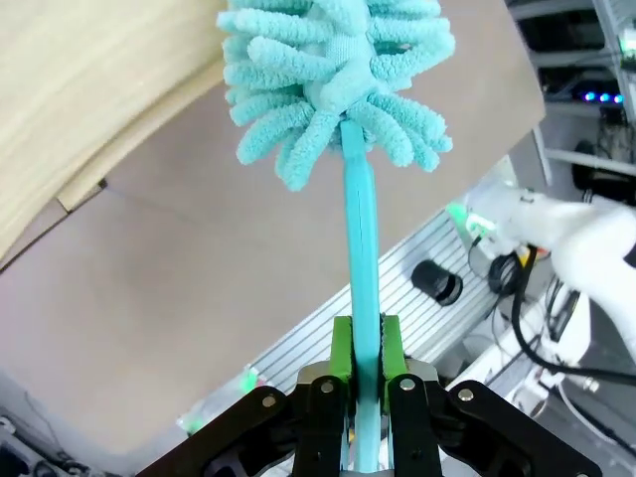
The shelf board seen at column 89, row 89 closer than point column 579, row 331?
yes
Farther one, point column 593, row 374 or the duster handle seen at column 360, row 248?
point column 593, row 374
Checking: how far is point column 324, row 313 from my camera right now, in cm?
79.7 cm
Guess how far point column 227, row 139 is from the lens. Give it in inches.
18.9 in
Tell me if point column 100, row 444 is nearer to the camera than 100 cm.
yes
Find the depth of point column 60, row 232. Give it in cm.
43.0 cm
